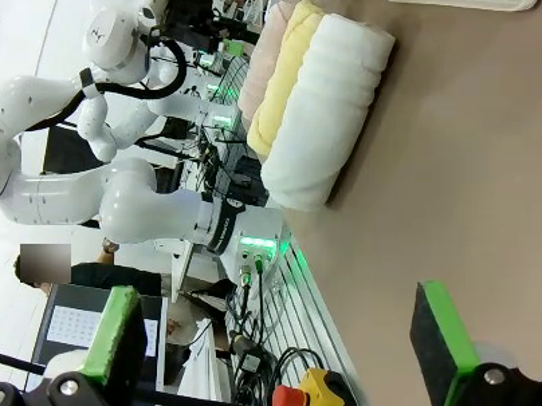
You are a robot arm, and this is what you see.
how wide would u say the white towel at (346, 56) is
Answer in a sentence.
The span of the white towel at (346, 56) from edge to edge is 0.080 meters.
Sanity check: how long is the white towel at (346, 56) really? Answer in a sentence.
The object referred to as the white towel at (346, 56) is roughly 0.205 meters long.
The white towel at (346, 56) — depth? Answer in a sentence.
The distance from the camera to the white towel at (346, 56) comes out to 0.475 meters.
